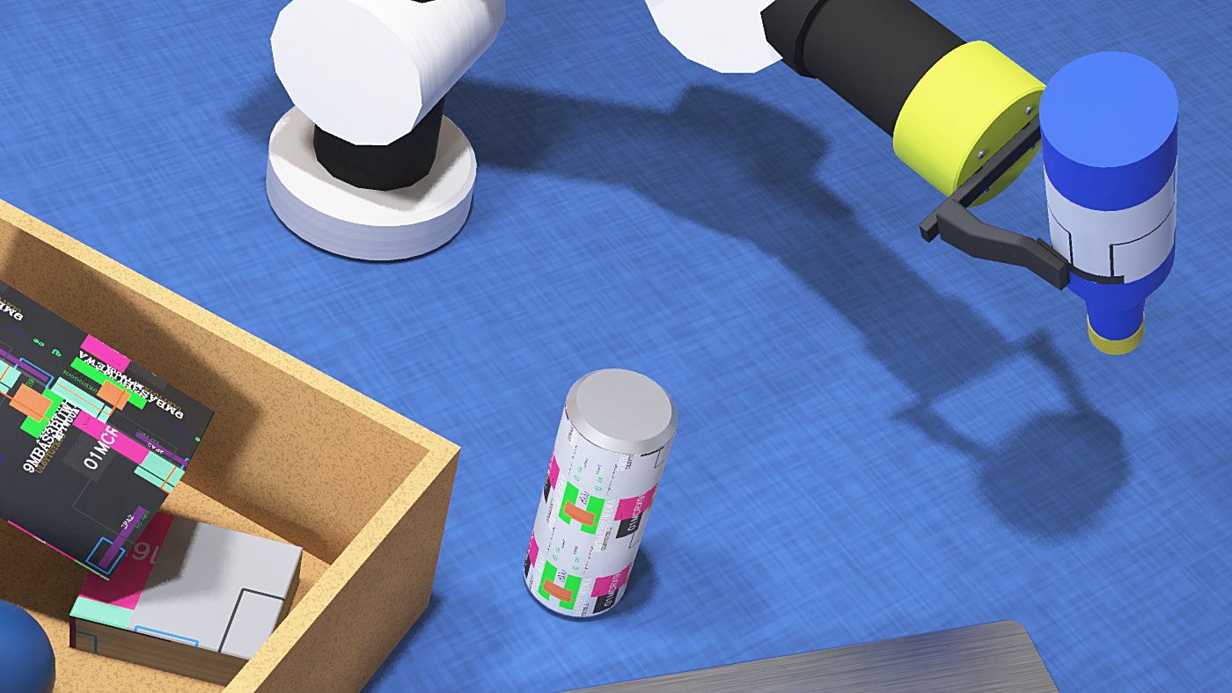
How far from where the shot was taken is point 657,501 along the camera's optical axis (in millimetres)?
1043

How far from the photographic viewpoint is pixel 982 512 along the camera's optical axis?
3.553 feet

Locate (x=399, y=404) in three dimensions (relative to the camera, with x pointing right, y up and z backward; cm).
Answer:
(-11.7, -3.2, -105.5)

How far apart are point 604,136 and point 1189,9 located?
524mm

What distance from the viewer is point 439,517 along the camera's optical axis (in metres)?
0.907

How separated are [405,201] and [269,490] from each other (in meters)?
0.229

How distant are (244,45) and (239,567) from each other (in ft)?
1.445

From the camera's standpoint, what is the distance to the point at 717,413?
43.18 inches

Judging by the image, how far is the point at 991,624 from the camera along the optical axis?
101.2 cm

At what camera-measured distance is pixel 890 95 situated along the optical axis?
1.005 metres

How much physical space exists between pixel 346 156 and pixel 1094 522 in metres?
0.470

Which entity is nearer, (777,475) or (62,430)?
(62,430)

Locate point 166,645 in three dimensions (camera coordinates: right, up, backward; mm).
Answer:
(-206, -137, -893)

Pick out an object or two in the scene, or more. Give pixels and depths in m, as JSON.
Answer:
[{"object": "bottle", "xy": [1111, 186], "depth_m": 0.868}]

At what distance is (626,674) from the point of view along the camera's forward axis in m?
0.961

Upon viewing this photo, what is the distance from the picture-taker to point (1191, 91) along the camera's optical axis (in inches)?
55.68

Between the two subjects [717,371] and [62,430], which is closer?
[62,430]

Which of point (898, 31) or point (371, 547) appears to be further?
point (898, 31)
